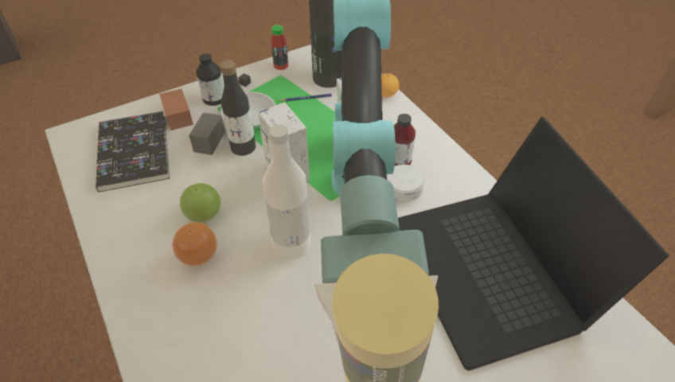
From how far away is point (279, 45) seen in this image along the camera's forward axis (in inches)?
55.31

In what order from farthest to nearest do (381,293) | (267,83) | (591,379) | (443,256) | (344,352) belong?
(267,83), (443,256), (591,379), (344,352), (381,293)

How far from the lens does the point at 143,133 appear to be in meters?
1.264

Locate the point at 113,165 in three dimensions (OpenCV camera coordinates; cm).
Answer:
(-50.5, -5.8, 119.2)

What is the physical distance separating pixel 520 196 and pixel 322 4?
0.626 m

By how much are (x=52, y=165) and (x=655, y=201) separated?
277.2 cm

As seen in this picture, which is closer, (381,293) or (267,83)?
(381,293)

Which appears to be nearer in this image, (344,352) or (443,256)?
(344,352)

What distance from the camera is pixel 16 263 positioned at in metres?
2.143

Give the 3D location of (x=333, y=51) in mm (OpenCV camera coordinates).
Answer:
(-9, -350, 1325)

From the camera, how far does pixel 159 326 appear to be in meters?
0.942

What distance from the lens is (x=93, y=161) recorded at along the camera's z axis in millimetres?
1226

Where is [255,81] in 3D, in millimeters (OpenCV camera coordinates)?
(-222, -295, 1427)

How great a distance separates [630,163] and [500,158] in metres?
0.605

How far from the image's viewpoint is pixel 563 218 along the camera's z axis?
3.131 feet

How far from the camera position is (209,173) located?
119.5 centimetres

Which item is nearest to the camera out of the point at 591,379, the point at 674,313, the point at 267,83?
the point at 591,379

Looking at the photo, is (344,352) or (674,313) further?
(674,313)

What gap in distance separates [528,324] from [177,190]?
2.500 feet

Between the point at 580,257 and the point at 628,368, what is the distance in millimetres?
196

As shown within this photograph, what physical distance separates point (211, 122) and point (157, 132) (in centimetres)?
14.3

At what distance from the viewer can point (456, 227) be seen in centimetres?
107.2

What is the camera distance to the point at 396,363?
0.439 m
